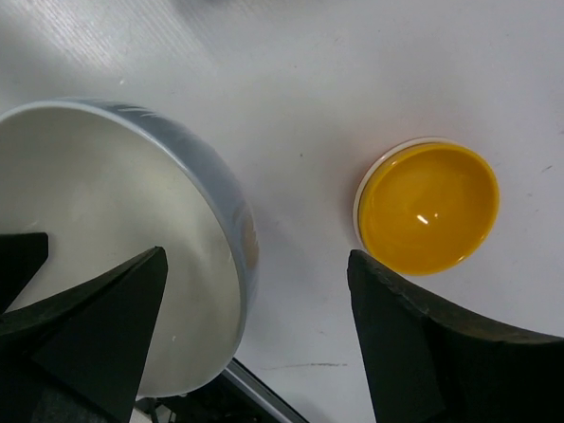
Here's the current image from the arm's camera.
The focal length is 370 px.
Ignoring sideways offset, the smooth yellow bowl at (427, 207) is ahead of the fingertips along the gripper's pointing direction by 13cm.
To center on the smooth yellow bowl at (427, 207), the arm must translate right.
